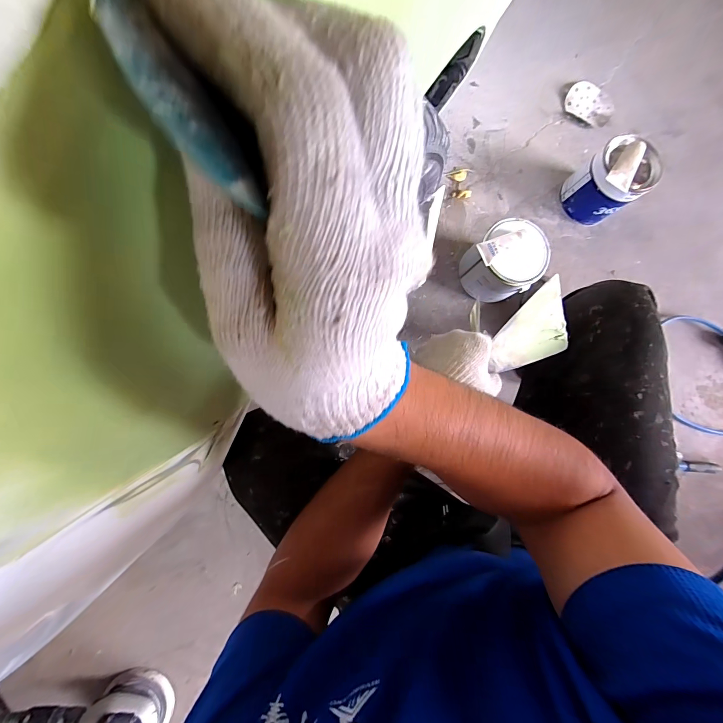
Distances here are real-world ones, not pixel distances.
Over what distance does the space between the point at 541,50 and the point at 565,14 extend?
14.7cm

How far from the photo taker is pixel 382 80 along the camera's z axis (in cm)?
8.0

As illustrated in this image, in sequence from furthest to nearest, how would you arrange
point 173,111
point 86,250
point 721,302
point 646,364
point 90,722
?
point 721,302, point 90,722, point 646,364, point 86,250, point 173,111

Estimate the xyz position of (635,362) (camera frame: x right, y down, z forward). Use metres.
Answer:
(0.310, 0.001, 0.384)

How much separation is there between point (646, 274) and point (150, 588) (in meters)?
1.421

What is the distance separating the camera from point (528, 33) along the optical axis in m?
0.974

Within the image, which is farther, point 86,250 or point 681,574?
point 681,574

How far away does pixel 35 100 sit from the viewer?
7.7cm

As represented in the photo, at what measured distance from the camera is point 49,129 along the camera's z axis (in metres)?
0.082

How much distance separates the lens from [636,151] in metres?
0.793

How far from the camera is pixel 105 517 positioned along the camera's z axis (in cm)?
19.8

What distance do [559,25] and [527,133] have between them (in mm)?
374

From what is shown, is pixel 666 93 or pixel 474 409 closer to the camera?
pixel 474 409

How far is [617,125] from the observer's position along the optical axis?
98.8cm

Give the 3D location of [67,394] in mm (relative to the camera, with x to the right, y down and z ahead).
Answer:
(-111, 13, 128)

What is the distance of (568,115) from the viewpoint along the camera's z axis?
983 millimetres

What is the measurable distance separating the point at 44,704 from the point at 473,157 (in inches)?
60.57

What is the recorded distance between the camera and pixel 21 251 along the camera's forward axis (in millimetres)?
90

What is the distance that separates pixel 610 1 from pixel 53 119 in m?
1.644

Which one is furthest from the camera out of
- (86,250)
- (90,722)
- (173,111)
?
(90,722)

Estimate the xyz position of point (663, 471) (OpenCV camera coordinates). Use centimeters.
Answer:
(33.9, 12.3, 38.0)

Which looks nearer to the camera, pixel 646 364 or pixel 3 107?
pixel 3 107

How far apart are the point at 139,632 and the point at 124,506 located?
756 mm
